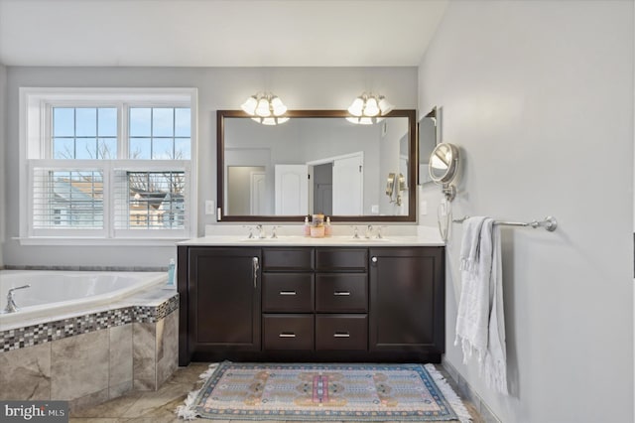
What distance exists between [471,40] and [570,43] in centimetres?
79

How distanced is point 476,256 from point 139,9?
2.49 metres

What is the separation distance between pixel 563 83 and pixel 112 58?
10.0ft

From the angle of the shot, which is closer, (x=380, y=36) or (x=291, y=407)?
(x=291, y=407)

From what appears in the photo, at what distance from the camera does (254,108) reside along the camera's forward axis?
2697mm

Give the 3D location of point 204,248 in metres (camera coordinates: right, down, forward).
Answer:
(-0.77, 0.25, 2.18)

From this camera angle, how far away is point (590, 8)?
959 millimetres

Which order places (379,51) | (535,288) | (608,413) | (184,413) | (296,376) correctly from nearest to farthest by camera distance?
(608,413) → (535,288) → (184,413) → (296,376) → (379,51)

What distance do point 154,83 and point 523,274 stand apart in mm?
3002

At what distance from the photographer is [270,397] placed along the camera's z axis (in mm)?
1788

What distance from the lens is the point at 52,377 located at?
5.28 feet

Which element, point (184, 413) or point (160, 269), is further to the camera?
point (160, 269)

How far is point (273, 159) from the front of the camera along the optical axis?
2.75m

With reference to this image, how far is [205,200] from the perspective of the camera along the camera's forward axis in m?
2.76

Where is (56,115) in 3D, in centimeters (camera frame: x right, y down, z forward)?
(-236, -86, 287)

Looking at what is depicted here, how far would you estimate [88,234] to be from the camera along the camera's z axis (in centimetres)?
281

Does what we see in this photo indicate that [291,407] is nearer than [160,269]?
Yes

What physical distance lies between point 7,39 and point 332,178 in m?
2.67

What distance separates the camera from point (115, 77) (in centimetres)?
275

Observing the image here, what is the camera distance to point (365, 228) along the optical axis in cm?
271

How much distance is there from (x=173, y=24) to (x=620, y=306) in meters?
2.74

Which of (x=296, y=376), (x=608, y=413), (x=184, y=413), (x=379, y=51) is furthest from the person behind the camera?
(x=379, y=51)

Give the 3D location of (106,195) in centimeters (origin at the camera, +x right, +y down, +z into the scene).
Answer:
(-186, -14, 281)
